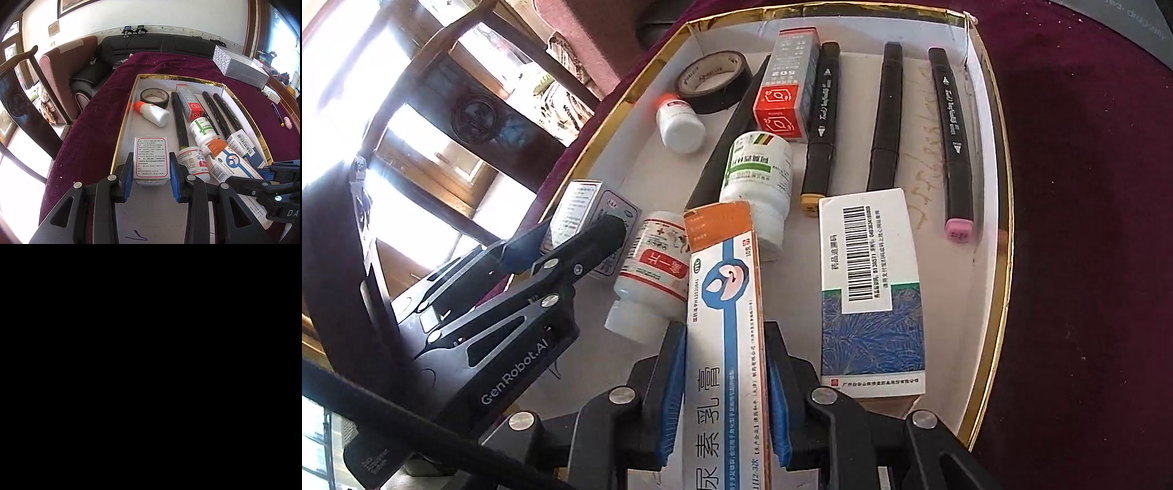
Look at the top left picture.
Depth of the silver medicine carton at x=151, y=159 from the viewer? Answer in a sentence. It's about 0.101 meters away.
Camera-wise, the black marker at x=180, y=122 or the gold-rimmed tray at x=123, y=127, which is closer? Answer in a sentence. It's the gold-rimmed tray.
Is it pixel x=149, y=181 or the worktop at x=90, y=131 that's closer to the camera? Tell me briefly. Should be pixel x=149, y=181.
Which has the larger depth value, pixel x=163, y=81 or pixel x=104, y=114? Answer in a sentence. Pixel x=163, y=81 is more distant.
